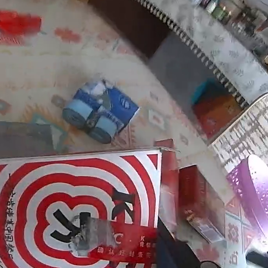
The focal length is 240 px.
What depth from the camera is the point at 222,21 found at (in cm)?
111.1

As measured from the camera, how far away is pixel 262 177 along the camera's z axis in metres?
0.547

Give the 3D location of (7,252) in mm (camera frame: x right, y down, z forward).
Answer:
(-49, 49, 80)

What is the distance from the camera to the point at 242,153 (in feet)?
2.421

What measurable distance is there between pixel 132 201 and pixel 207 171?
1.006 feet

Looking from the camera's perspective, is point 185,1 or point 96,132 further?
point 185,1

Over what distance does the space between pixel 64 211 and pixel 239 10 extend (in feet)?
5.089

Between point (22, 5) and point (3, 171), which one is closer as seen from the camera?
point (3, 171)

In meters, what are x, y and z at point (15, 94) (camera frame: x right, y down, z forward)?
(-0.134, -0.048, 0.251)

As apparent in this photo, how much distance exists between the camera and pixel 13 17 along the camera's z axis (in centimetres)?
31.7

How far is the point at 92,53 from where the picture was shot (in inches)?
15.98

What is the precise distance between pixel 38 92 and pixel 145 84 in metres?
0.212

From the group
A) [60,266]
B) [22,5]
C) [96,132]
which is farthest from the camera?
[22,5]

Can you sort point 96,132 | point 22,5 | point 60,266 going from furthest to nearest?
point 22,5
point 96,132
point 60,266

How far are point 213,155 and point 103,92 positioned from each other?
238 mm

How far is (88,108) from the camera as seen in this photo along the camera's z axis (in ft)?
0.911

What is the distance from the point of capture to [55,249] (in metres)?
0.085

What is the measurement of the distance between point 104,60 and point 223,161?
1.797 feet

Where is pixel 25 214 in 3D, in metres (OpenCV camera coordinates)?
(-0.043, 0.033, 0.087)

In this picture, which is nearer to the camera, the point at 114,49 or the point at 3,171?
the point at 3,171

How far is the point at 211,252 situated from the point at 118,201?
0.802ft

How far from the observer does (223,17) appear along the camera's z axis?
110.3 centimetres

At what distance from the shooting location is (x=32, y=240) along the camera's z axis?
0.084 meters
